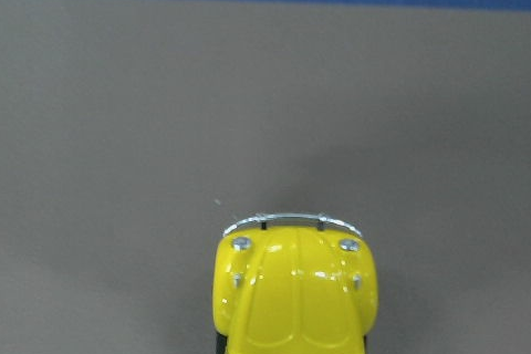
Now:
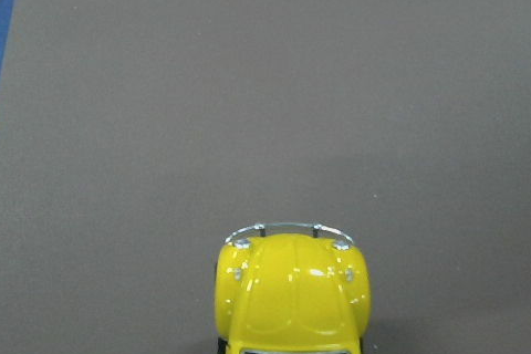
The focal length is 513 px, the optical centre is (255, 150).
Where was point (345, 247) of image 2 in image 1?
moved
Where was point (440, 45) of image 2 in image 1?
out of view
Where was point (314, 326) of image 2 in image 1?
moved
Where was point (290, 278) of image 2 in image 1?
moved
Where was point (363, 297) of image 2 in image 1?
moved
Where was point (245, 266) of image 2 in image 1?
moved
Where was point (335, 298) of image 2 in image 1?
moved
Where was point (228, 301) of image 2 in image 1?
moved
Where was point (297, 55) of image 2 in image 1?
out of view
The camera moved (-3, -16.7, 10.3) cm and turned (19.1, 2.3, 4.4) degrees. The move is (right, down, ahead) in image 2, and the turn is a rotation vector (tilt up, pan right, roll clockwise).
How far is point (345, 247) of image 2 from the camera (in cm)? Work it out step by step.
Match in image 1: it moved, so can't triangulate
Estimated depth ≈ 15.1 cm
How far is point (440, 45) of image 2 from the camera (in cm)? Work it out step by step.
Match in image 1: out of view, so can't triangulate
Estimated depth ≈ 24.8 cm
